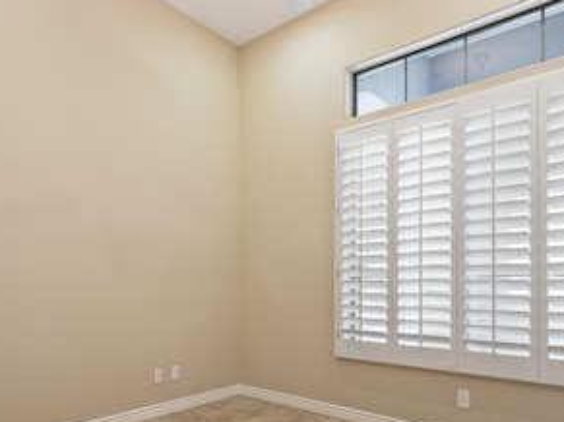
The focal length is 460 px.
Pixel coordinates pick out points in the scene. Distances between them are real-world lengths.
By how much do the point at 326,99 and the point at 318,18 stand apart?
68cm

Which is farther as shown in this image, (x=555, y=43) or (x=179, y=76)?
(x=179, y=76)

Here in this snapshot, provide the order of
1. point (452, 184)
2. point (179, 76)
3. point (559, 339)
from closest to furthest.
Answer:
point (559, 339) < point (452, 184) < point (179, 76)

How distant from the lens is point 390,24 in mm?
3672

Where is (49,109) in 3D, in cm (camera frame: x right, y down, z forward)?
(-154, -64, 299)

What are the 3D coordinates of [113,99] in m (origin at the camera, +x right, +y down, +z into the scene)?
(-1.26, -0.78, 3.40)

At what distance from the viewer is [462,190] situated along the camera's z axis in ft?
10.2

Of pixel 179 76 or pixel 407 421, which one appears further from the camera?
pixel 179 76

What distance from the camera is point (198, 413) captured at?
3.43 meters

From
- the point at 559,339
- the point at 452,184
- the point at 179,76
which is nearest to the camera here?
the point at 559,339

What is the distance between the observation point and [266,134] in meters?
4.29

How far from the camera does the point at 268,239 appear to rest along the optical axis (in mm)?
4128

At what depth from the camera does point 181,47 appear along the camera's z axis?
4.02 metres

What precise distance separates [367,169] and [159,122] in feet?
5.46

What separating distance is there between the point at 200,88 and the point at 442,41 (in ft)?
6.29

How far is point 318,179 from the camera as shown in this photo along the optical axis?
3.88 m

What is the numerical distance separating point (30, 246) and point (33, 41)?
4.31 ft

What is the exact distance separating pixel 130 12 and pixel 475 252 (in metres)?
3.02

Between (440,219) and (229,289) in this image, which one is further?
(229,289)

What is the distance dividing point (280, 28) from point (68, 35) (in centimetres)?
184

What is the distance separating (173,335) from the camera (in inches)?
140

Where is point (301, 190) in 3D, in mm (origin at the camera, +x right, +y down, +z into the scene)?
(129, -133, 3964)

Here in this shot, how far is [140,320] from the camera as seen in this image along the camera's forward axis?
11.0 feet
